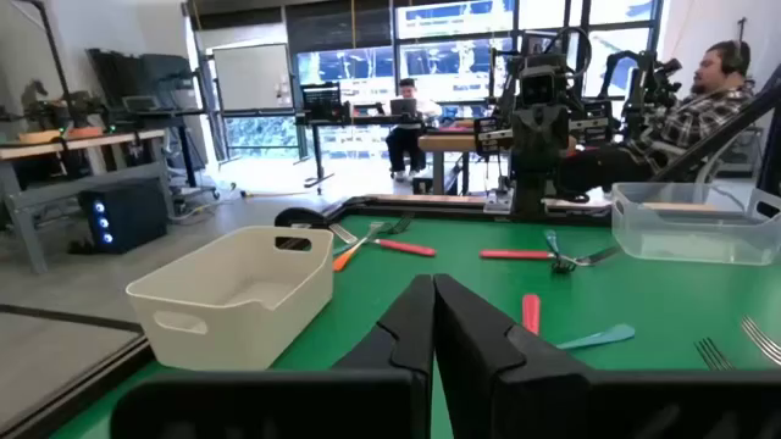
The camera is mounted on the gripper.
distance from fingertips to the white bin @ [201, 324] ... 31.4 cm
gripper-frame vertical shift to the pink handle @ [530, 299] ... 18.3 cm down
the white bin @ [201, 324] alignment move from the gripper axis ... 18.4 cm left / 15.1 cm down
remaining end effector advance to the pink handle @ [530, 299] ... 30.3 cm
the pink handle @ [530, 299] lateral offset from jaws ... 14.5 cm right
